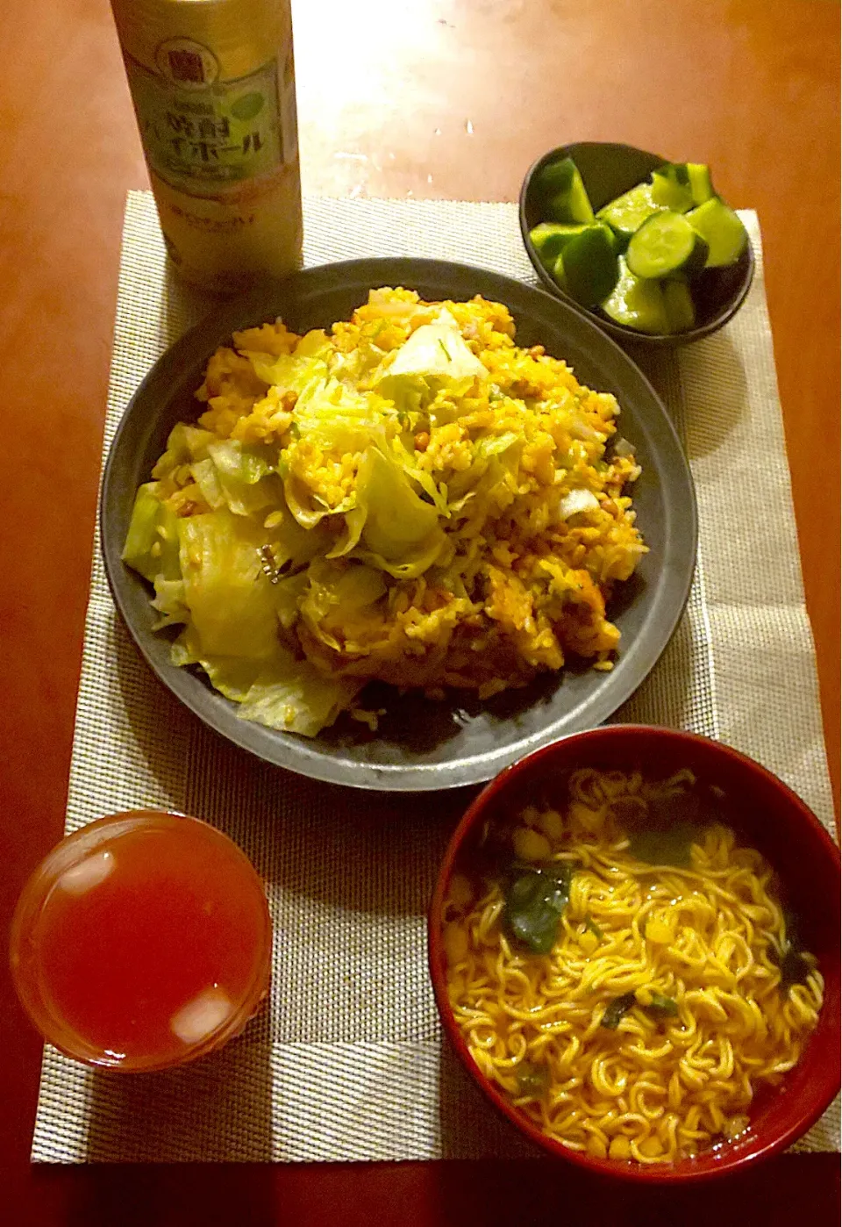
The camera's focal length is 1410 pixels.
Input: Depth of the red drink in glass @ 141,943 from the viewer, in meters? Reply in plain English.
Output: It's roughly 0.485 metres from the lens.
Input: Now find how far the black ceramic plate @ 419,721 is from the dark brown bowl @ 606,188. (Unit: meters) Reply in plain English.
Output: About 0.270 metres.
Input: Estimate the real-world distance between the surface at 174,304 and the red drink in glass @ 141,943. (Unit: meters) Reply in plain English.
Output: Just about 0.282 metres.
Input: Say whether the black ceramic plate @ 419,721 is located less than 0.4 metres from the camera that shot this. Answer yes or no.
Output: no
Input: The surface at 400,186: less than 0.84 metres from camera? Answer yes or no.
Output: yes
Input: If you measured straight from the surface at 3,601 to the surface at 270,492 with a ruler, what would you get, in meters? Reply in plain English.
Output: They're about 0.122 metres apart.
